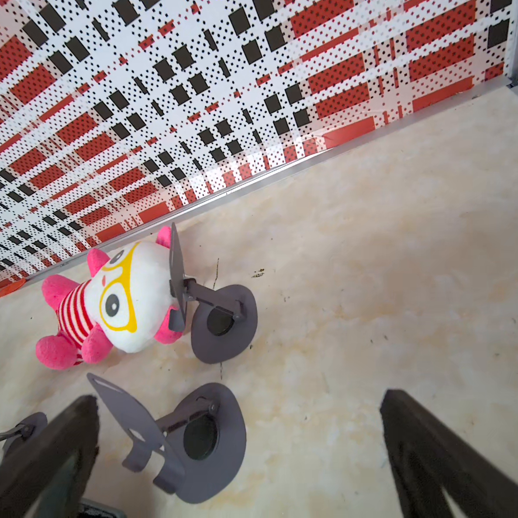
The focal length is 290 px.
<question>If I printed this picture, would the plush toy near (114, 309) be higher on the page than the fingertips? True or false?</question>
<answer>True.</answer>
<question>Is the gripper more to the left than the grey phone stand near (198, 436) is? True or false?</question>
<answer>False.</answer>
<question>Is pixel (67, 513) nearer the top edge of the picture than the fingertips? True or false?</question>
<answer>False.</answer>
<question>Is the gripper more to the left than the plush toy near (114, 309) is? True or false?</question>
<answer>False.</answer>
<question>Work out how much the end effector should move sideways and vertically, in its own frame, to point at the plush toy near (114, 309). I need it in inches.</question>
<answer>5.1 in to the left, 4.0 in down.</answer>
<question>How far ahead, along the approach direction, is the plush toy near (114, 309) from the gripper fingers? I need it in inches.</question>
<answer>7.4 in.</answer>
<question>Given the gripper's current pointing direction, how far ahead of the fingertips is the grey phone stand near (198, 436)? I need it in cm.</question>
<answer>10.0 cm.</answer>
